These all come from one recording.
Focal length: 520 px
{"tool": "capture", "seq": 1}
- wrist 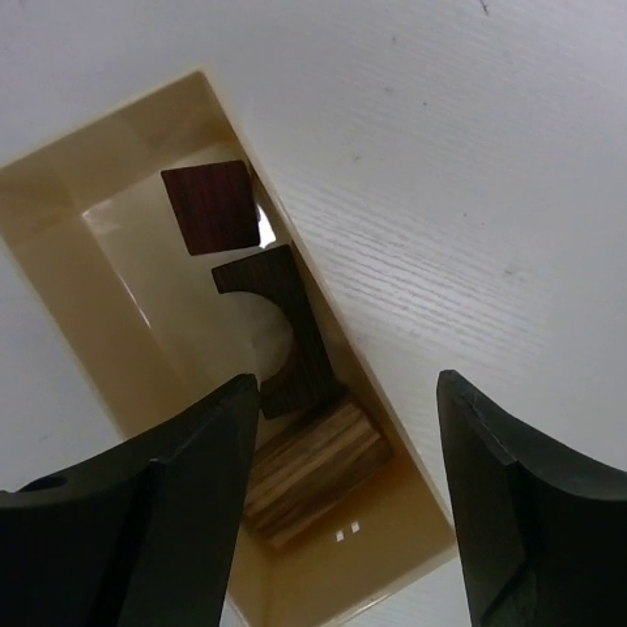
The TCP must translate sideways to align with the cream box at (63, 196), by 11.1 cm left.
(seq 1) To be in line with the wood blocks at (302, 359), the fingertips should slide 1.9 cm left.
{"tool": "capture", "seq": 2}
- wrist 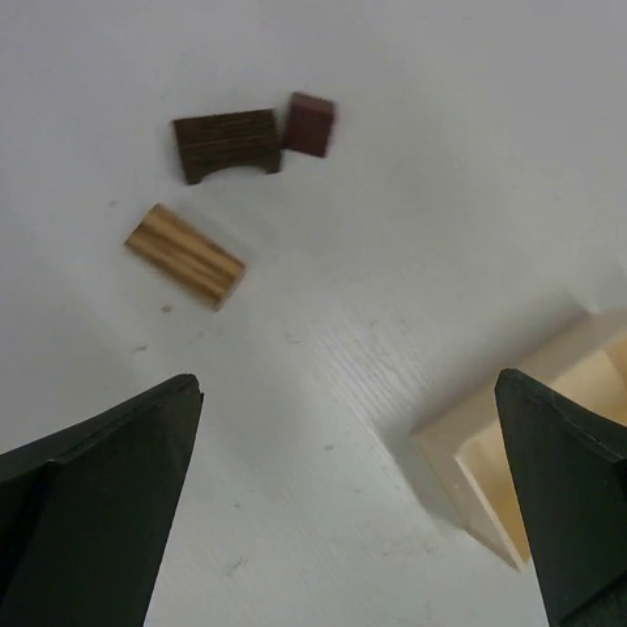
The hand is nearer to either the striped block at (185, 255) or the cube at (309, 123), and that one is the striped block.
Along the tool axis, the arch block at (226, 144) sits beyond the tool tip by 18.4 cm.
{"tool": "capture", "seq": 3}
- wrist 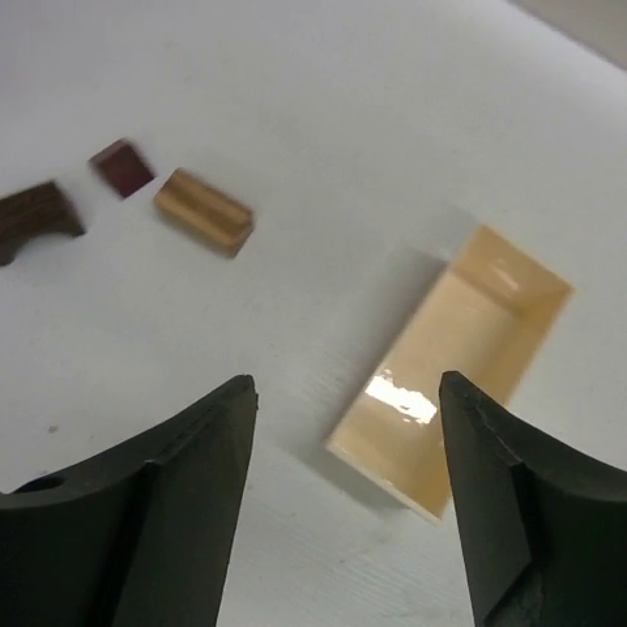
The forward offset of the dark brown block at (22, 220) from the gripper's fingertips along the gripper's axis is 17.4 cm.
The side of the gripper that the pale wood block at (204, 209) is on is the left.
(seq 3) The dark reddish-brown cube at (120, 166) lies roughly 29.3 cm from the fingertips.
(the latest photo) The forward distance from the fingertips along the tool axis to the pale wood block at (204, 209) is 19.3 cm.
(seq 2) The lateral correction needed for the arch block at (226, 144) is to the left.
